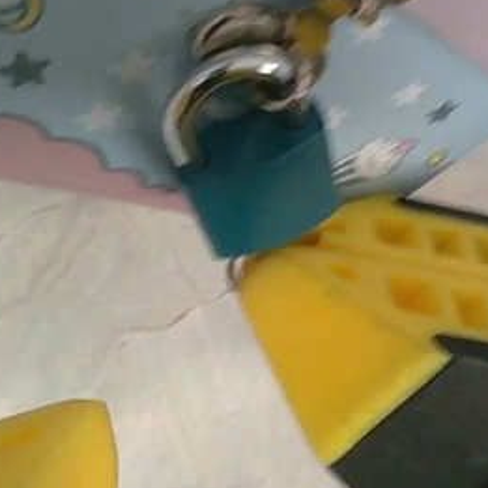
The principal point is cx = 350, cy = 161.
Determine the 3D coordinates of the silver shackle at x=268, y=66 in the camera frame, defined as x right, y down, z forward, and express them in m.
-0.011, -0.013, 0.102
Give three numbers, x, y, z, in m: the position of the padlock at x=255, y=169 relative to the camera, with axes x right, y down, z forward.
-0.015, 0.001, 0.114
